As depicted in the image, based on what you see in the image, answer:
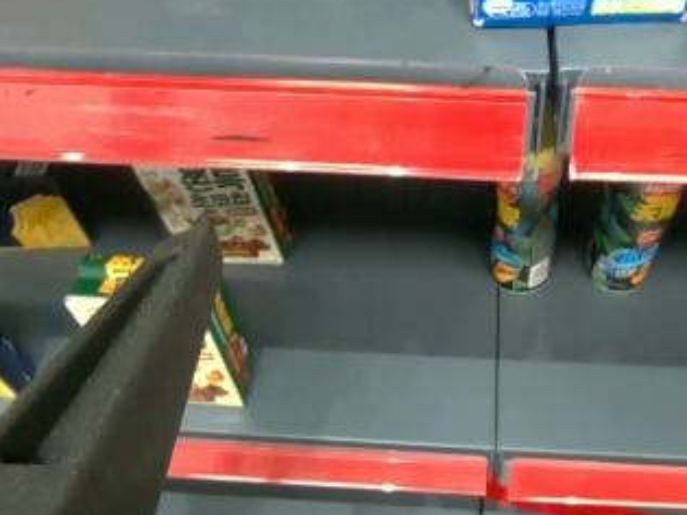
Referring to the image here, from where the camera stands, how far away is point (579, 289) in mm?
673

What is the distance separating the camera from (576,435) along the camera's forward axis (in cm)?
58.7

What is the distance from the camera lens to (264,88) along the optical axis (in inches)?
12.58

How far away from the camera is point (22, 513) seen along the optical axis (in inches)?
3.02

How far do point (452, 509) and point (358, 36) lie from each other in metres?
0.74

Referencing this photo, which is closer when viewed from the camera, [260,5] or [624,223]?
[260,5]

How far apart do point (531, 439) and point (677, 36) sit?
0.38m

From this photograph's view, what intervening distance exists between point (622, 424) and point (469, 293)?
188 millimetres

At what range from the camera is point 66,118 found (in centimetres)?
34.5

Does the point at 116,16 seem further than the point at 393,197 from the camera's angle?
No

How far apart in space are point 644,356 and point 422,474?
22.7cm

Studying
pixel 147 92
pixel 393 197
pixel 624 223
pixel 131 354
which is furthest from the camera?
pixel 393 197

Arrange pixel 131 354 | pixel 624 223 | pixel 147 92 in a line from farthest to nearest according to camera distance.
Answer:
1. pixel 624 223
2. pixel 147 92
3. pixel 131 354

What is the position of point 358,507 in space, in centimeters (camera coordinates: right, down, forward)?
(2.6, 32.7, 93.9)

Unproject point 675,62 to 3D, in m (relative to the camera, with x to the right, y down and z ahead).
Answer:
(0.144, -0.085, 0.295)

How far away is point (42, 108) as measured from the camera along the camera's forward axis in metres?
0.34

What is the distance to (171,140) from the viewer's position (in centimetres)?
34.2

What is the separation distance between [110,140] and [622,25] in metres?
0.24

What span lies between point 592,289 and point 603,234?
65mm

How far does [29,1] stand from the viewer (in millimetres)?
370

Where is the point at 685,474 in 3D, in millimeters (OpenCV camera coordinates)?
(288, 183, 563)

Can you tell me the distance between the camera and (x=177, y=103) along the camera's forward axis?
0.33 m
